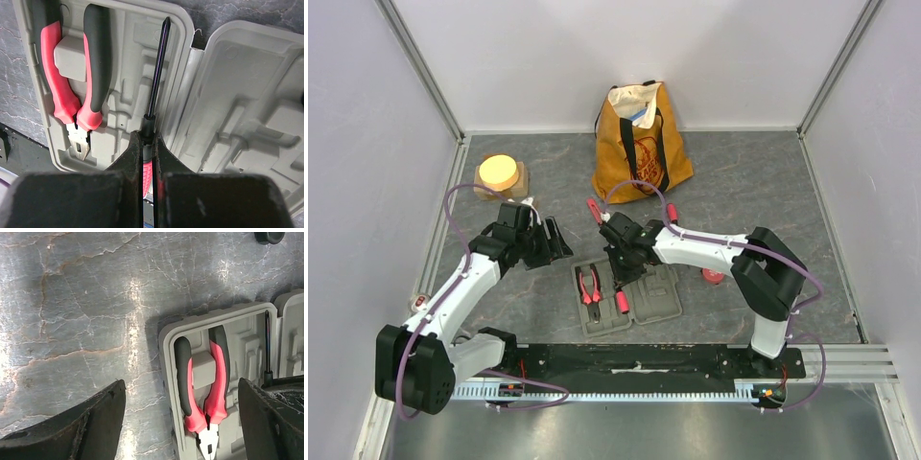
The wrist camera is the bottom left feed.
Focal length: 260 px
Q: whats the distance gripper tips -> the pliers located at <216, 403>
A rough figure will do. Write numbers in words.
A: One hundred twenty-two millimetres.
